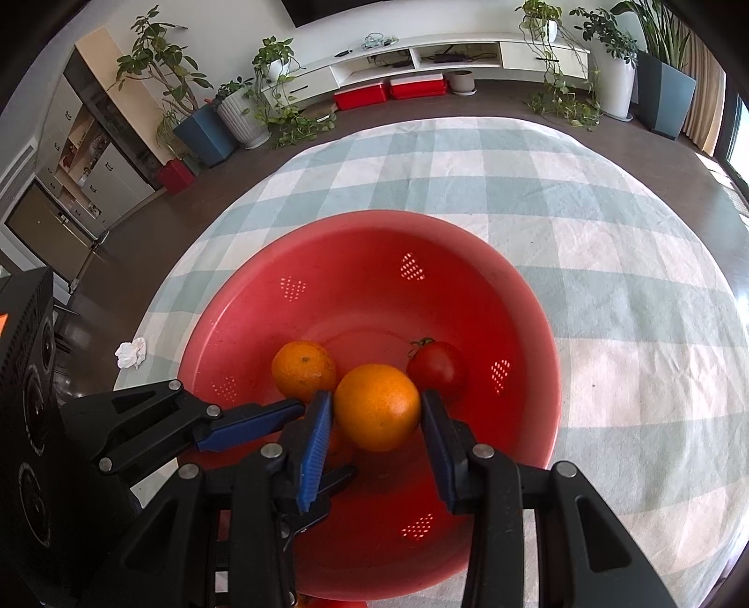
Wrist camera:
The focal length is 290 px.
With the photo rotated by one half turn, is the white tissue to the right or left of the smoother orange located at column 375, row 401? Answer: right
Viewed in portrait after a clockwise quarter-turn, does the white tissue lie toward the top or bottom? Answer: top
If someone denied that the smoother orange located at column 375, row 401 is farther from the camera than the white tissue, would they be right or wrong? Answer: right
